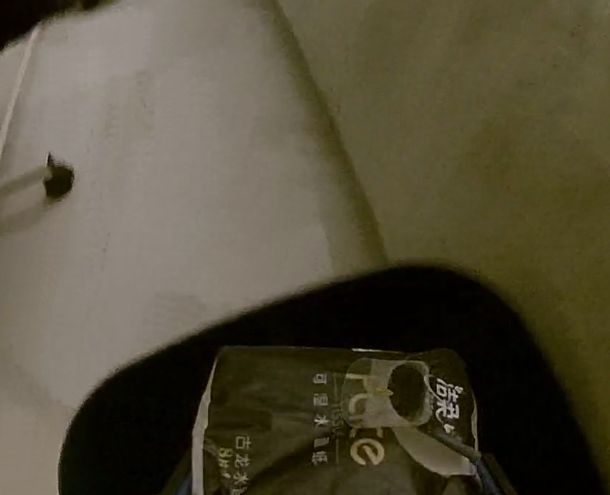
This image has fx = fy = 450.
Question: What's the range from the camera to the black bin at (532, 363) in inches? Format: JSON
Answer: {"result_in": 7.0}

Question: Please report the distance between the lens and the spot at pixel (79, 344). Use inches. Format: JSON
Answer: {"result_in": 18.7}

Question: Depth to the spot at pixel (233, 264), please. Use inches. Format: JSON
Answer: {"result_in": 20.5}

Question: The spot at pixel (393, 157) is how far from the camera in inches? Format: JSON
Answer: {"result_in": 14.0}

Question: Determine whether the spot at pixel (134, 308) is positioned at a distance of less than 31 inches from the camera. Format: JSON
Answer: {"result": true}

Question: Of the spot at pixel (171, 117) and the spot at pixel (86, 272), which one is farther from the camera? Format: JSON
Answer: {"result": "spot at pixel (171, 117)"}

